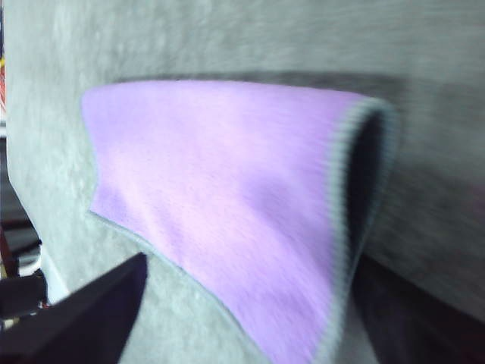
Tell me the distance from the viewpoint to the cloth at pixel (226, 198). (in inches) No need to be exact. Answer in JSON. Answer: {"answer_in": 7}
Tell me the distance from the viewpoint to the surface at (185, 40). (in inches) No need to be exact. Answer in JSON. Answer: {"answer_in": 8}
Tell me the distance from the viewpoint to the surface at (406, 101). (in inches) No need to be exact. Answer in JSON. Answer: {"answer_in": 4}
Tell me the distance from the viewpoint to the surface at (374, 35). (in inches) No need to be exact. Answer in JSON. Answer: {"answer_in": 5}
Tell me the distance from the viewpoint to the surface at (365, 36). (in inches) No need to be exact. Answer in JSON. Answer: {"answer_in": 5}
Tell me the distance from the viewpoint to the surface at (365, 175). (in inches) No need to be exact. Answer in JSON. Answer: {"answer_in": 5}
